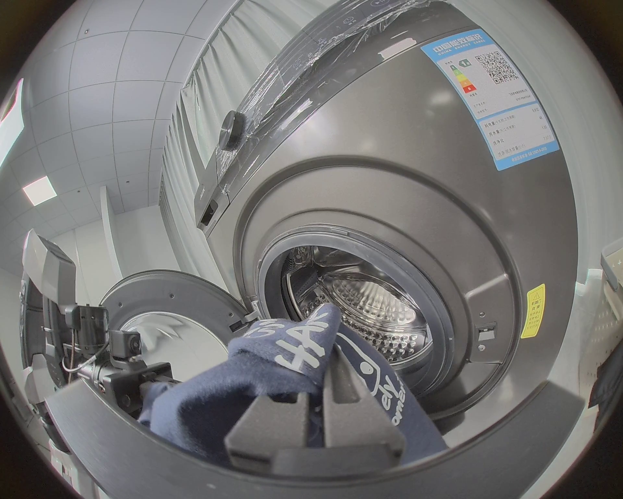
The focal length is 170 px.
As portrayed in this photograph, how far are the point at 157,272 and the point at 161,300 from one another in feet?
0.19

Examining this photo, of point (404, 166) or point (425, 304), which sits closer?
point (404, 166)

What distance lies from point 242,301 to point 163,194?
362.4 cm

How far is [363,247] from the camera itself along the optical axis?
0.503 ft

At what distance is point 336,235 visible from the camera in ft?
0.55

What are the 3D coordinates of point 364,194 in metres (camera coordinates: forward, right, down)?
(0.138, 0.045, -0.047)

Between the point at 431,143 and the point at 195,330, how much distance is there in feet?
1.43

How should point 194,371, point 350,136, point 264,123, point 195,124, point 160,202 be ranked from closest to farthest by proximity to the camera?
point 350,136 → point 264,123 → point 194,371 → point 195,124 → point 160,202

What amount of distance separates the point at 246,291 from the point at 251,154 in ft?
0.89

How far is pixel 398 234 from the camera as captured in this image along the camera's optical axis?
0.438 feet

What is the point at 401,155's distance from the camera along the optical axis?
105 millimetres

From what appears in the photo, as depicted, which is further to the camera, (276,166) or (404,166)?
(276,166)

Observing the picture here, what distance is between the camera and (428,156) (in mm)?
94

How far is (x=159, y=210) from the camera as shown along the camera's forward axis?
9.626 ft

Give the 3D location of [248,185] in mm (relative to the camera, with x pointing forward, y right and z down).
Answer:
(215, -88, -88)

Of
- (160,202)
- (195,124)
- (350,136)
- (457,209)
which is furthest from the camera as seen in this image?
(160,202)

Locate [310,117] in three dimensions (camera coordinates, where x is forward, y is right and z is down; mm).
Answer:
(132, -1, -122)

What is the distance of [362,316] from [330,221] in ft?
1.49

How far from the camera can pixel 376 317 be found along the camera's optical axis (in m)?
0.49

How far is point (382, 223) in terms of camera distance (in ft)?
0.45

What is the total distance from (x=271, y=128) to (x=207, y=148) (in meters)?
1.46

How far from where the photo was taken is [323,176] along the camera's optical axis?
0.501 feet

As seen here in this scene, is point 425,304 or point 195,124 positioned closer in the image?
point 425,304
